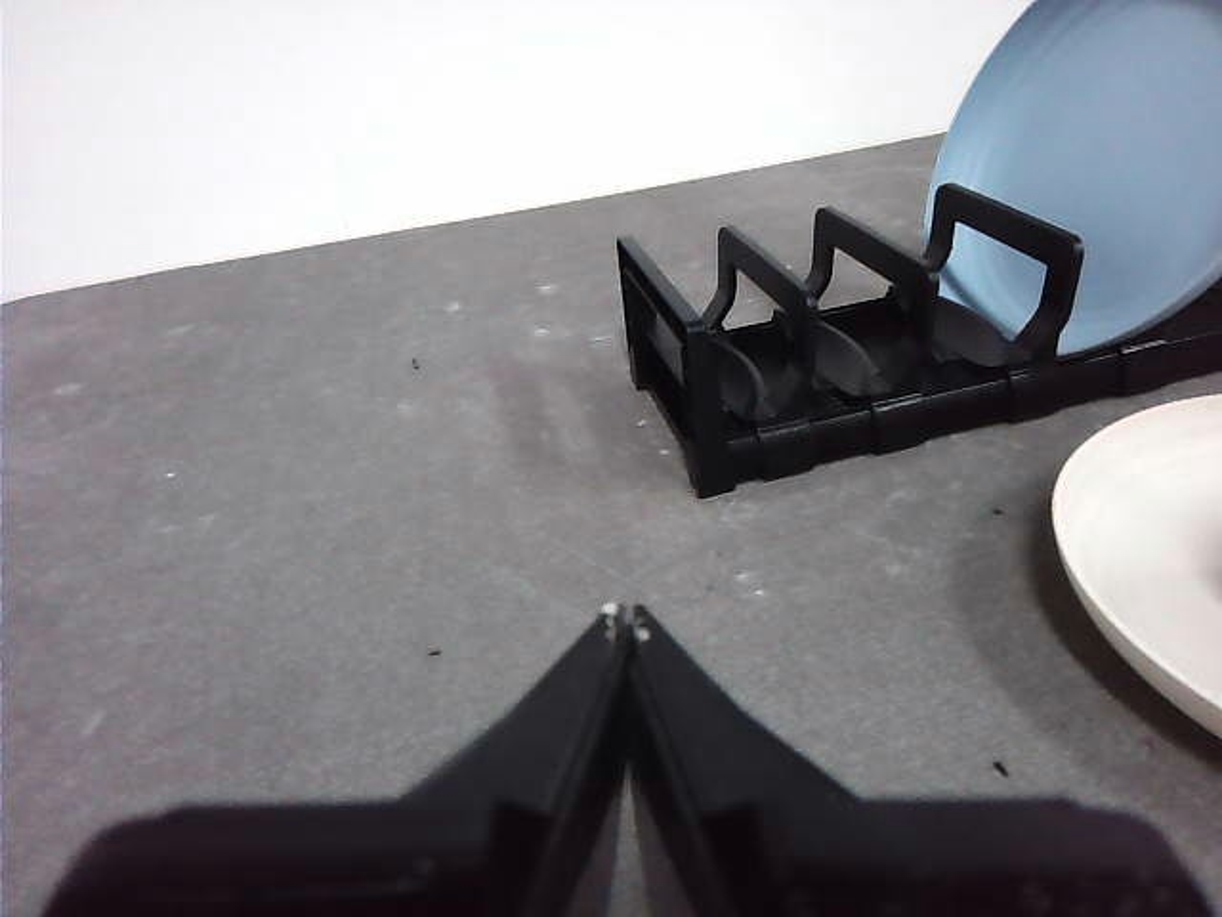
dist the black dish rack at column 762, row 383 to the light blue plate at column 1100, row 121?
210 mm
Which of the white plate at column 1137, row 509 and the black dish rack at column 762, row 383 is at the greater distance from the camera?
The black dish rack
